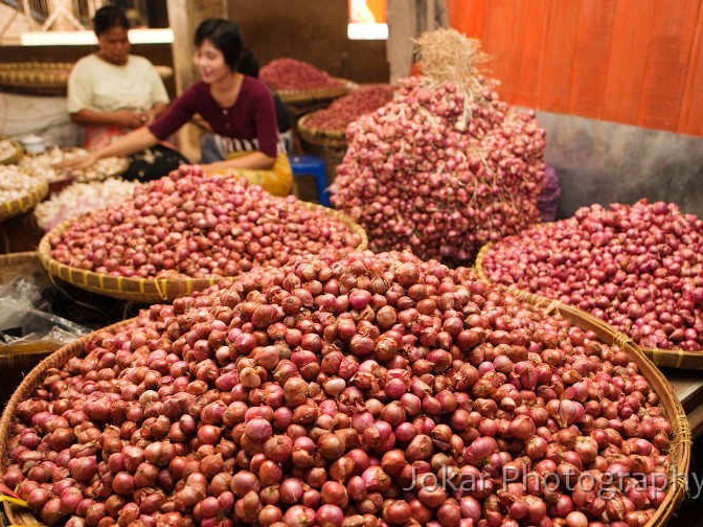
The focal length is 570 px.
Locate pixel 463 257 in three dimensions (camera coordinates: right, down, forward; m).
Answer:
(0.54, -0.03, 2.75)

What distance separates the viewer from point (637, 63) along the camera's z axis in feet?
9.68

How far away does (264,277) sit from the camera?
4.95ft

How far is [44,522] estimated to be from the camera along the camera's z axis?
3.86ft

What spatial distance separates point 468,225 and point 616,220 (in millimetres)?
623

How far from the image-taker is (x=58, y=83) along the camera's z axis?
4.86 m

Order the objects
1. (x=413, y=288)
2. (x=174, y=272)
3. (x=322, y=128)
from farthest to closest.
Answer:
(x=322, y=128), (x=174, y=272), (x=413, y=288)

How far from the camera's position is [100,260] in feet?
7.25

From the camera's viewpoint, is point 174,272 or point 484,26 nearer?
point 174,272

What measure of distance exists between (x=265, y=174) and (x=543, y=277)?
201cm

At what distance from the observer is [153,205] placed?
2.40 m

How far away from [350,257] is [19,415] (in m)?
0.94

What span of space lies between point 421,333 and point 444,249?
1.44 meters

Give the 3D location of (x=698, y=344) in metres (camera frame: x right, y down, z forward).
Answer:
(1.19, 0.28, 1.95)

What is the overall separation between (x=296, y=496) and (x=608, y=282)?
1.56m

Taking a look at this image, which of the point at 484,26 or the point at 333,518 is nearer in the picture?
the point at 333,518

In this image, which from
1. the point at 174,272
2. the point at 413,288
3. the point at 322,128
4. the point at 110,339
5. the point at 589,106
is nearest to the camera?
the point at 413,288

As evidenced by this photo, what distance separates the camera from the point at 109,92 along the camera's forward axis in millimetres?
4718

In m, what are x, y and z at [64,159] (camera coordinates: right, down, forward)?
(-2.01, -0.73, 4.02)

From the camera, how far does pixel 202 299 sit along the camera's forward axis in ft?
5.38

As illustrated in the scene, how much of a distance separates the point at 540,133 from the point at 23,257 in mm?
2508

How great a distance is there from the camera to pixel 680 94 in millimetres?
2795

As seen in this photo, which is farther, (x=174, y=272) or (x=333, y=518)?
(x=174, y=272)
